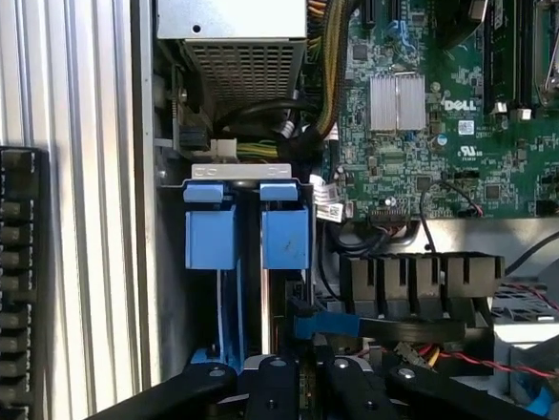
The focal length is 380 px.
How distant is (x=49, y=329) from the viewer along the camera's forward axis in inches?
12.73

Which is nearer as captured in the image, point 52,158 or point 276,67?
point 276,67

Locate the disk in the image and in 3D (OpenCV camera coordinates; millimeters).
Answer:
[285, 238], at (3, 13, 169)

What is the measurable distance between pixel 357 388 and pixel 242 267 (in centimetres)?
12.4

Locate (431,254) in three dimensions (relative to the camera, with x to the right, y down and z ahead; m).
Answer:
(0.102, 0.030, 0.252)

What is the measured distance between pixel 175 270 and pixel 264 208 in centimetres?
5.3

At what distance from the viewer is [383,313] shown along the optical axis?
9.20 inches

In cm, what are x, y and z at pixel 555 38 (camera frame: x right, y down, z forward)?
(21.0, -13.0, 29.0)

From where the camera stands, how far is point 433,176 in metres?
0.311

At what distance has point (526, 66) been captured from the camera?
0.298 meters

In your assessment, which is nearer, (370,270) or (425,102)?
(370,270)

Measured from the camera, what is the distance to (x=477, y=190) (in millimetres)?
313

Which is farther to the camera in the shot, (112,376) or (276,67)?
(112,376)

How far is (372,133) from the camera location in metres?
0.308

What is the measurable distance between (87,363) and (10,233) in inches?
5.23

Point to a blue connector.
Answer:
(323, 324)

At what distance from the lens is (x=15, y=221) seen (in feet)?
0.952

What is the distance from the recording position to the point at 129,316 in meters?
0.331

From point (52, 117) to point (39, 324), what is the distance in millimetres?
178
